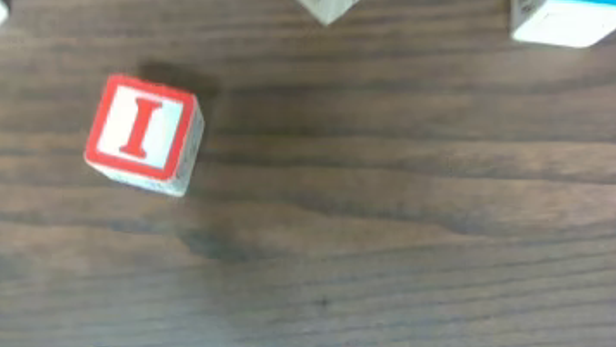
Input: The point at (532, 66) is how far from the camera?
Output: approximately 0.221 m
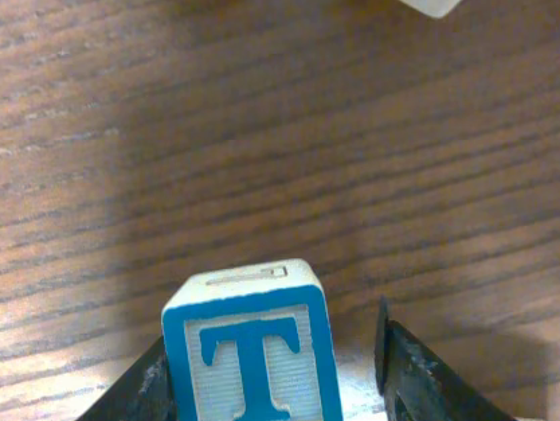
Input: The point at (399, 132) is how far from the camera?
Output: approximately 0.109 m
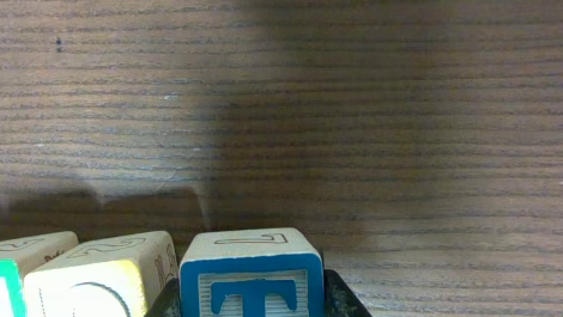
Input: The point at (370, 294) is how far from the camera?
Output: approximately 0.119 m
